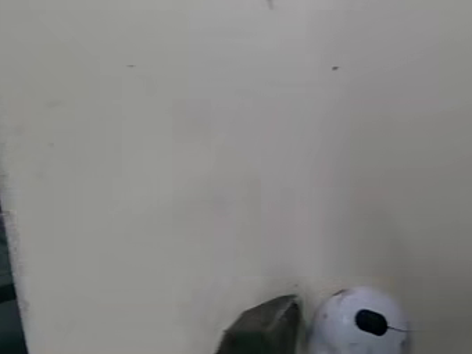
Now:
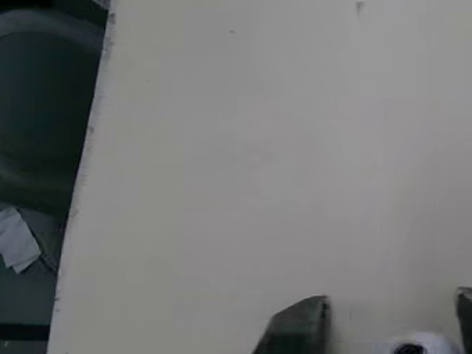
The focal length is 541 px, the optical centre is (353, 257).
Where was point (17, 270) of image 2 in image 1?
out of view
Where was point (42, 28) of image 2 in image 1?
out of view
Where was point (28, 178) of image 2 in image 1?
out of view
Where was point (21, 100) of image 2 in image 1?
out of view
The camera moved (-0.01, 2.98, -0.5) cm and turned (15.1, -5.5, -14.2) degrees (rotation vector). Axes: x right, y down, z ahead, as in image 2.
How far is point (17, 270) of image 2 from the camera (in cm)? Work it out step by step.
Same point in image 1: out of view, so can't triangulate
Estimated depth ≈ 97.2 cm
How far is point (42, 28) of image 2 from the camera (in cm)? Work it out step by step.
Same point in image 1: out of view, so can't triangulate
Estimated depth ≈ 23.7 cm
